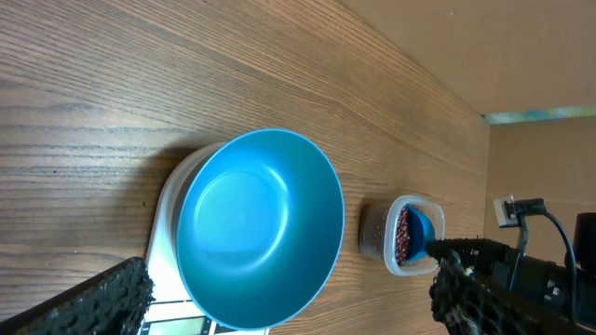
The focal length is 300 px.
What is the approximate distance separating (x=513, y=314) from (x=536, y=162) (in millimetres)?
910

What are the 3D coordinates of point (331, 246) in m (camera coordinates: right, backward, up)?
(0.032, -0.305, -0.079)

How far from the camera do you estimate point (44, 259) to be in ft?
0.769

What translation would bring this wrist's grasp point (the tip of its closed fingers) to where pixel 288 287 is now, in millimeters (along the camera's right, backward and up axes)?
(-10, -198, -82)

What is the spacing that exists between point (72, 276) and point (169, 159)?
125 millimetres

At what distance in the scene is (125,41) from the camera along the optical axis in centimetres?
27.1

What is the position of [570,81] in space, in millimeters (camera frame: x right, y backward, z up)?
(530, -585, 169)

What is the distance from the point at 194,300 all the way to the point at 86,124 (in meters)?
0.173

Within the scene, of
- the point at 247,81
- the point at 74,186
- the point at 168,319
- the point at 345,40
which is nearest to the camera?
the point at 74,186

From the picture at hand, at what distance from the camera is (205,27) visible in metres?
0.320

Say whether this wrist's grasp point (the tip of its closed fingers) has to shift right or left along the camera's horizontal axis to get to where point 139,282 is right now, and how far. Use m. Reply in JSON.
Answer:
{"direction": "left", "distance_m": 0.047}

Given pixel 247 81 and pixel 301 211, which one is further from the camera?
pixel 247 81

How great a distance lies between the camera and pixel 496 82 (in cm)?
63.2

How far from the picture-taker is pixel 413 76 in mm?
596

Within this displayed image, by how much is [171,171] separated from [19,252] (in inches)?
4.99

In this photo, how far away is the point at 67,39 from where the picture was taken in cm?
24.4

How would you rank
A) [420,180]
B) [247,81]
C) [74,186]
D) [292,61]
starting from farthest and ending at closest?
1. [420,180]
2. [292,61]
3. [247,81]
4. [74,186]

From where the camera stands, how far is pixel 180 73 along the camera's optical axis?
30.3 cm

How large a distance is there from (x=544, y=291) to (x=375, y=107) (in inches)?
13.13

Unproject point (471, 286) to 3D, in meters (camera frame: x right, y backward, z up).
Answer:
(0.047, -0.081, -0.032)

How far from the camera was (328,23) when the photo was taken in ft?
1.445

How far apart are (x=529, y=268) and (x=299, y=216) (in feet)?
0.905

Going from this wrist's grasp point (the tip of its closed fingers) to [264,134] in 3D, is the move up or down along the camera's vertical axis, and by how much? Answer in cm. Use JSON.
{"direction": "up", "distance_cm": 6.2}

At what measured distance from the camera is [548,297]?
0.334m

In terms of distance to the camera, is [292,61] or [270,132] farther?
[292,61]

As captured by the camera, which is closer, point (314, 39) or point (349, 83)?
point (314, 39)

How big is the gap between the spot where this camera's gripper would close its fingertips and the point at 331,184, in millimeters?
209
